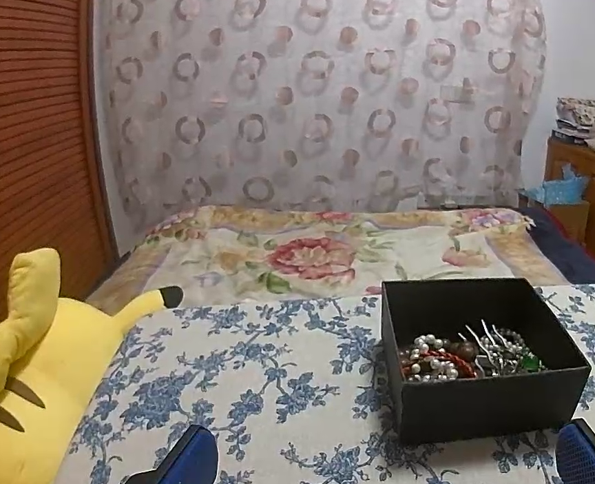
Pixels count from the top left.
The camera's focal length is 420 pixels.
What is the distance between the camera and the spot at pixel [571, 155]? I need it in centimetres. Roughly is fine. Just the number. 185
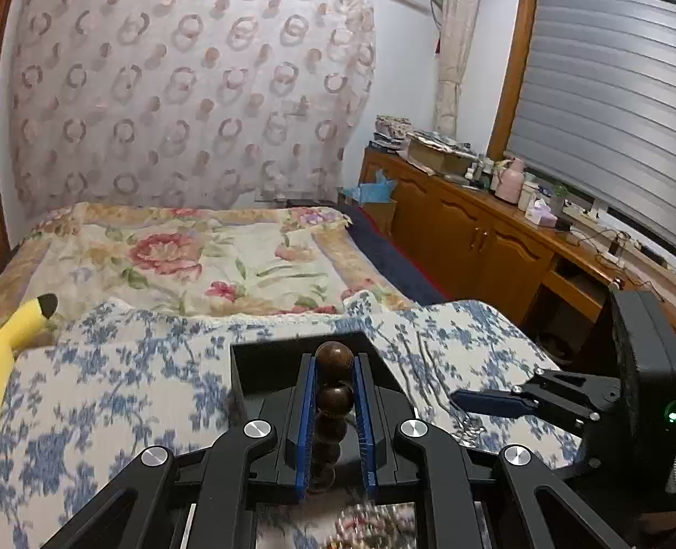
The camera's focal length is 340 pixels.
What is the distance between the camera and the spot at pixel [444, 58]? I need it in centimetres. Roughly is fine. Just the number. 185
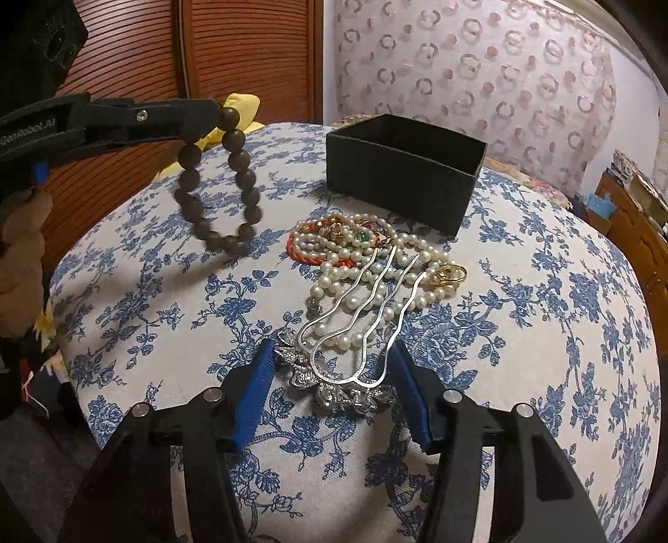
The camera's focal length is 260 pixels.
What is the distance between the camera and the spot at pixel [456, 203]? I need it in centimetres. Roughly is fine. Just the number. 17
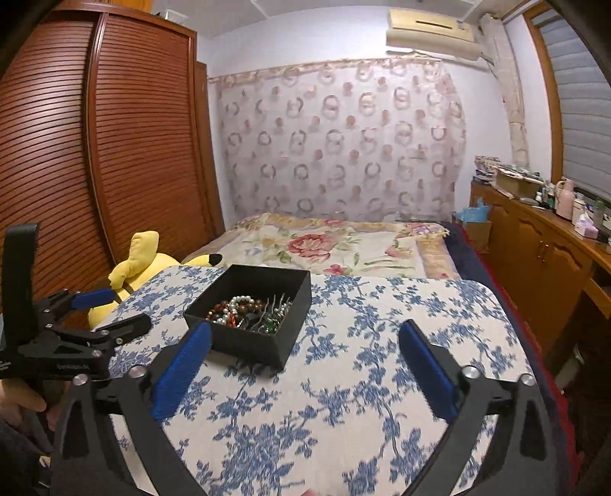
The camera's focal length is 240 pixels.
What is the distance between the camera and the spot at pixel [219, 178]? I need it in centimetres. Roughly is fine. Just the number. 217
